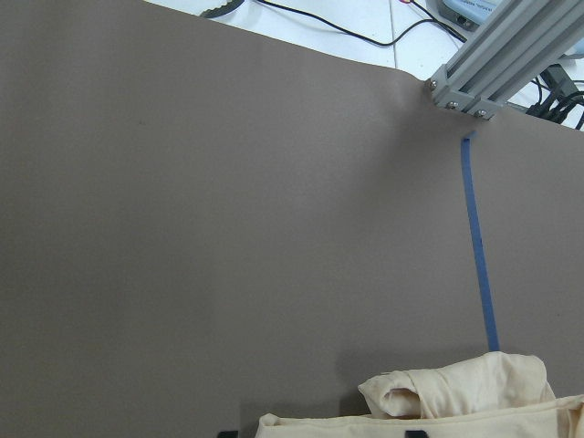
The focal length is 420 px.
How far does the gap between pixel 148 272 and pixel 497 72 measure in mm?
320

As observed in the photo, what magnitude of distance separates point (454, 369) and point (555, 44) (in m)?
0.26

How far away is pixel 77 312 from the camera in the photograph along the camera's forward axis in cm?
23.8

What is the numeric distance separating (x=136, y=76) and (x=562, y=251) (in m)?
0.39

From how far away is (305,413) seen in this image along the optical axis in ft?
0.84

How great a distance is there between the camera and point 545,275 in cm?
36.5

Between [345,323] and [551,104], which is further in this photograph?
[551,104]

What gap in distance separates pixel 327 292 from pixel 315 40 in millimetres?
373

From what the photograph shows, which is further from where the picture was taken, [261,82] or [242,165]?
[261,82]

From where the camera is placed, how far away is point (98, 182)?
270 mm

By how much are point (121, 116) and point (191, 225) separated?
0.304 ft

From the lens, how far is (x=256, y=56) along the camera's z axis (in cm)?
35.6

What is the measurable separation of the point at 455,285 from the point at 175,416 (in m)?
0.22

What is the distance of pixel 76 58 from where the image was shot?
299 mm

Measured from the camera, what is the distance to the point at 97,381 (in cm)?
22.8

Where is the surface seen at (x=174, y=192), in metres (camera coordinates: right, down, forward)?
(-0.079, -0.019, 0.285)

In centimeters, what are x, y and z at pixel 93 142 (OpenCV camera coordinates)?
(-13.1, -5.2, 28.0)

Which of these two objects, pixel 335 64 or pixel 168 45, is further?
pixel 335 64

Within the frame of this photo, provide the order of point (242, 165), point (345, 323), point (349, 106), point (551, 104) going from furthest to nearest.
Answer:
point (551, 104), point (349, 106), point (242, 165), point (345, 323)

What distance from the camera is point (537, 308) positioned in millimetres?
347

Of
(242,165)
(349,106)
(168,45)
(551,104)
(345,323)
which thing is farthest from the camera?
(551,104)

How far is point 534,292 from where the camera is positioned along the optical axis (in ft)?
1.16

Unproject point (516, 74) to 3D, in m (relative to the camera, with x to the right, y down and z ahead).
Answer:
(0.190, -0.125, 0.359)
